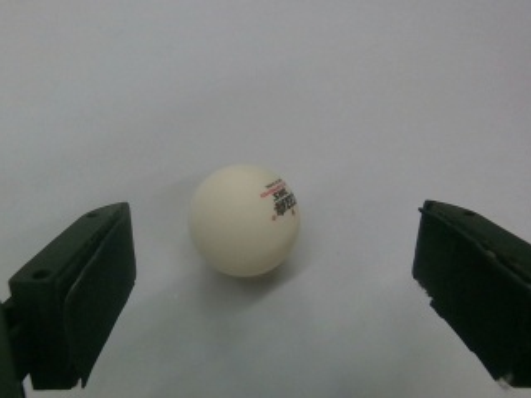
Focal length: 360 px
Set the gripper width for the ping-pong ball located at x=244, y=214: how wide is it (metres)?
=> 0.037m
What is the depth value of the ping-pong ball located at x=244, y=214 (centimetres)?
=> 11.3cm
